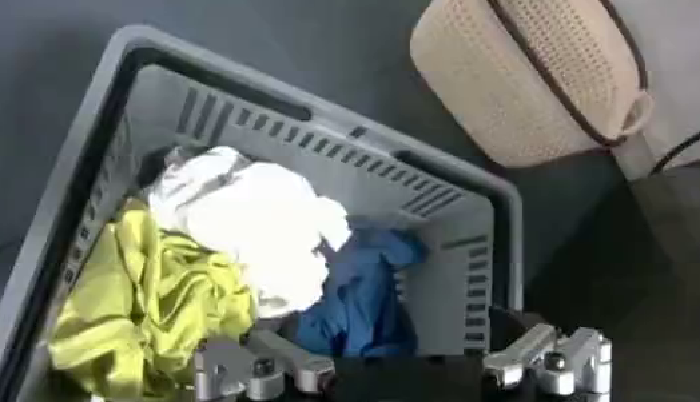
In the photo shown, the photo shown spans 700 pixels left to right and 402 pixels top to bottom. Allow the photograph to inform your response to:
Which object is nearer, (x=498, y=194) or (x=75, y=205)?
(x=75, y=205)

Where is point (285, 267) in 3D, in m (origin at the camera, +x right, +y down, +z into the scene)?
(-0.069, 0.072, 0.480)

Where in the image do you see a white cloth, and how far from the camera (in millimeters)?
(265, 231), 452 millimeters

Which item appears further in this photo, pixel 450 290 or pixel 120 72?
pixel 450 290

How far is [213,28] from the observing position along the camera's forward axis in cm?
65.1

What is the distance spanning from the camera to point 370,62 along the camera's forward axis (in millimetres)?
767

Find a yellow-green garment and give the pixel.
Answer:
(139,298)

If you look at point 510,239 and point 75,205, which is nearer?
point 75,205

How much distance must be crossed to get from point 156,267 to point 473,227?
13.39 inches

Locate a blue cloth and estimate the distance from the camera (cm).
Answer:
[366, 291], 54.0 cm

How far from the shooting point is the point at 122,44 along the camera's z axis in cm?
36.2

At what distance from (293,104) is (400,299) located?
0.990 ft

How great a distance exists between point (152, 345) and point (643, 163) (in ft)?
3.513

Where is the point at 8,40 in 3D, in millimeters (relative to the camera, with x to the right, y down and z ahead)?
(-384, -180, 529)

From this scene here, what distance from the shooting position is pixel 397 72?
2.580ft

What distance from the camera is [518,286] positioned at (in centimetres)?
45.3

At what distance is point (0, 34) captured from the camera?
1.730 ft

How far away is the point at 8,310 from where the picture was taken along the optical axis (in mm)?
287

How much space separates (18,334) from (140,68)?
221 mm

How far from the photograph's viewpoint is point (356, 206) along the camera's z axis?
0.554 meters
